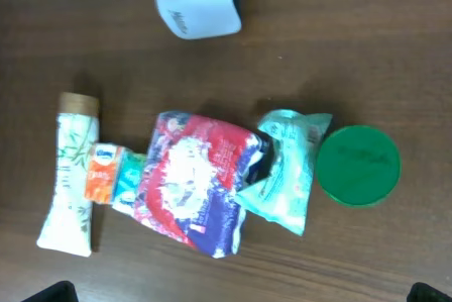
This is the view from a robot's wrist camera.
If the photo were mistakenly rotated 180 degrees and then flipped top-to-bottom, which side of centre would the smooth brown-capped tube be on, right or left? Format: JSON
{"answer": "right"}
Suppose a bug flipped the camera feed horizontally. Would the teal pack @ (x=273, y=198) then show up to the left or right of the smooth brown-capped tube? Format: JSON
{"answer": "left"}
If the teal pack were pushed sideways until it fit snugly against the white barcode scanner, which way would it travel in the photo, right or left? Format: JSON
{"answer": "left"}
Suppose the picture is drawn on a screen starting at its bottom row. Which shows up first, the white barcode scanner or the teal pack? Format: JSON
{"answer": "the teal pack"}
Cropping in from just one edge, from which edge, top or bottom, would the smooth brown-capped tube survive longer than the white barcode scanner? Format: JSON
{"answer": "top"}
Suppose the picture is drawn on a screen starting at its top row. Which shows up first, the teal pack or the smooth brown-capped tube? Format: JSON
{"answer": "the smooth brown-capped tube"}
